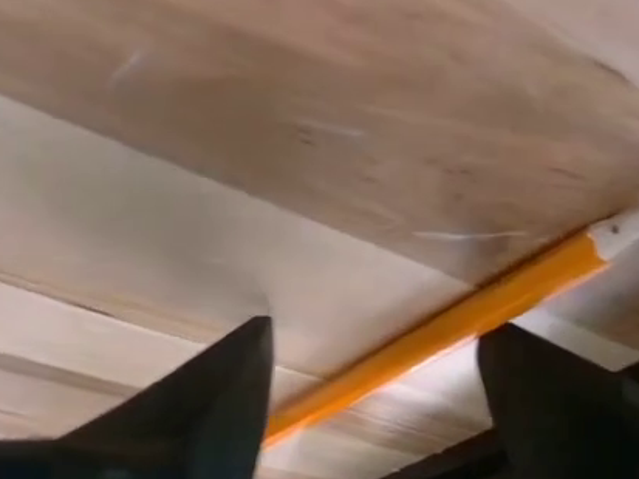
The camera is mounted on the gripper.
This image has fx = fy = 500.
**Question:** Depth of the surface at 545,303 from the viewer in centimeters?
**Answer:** About 10.5 cm from the camera.

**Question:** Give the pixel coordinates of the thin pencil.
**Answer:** 480,319

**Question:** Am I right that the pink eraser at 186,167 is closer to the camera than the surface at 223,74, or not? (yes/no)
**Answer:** I can't find the pink eraser in this picture.

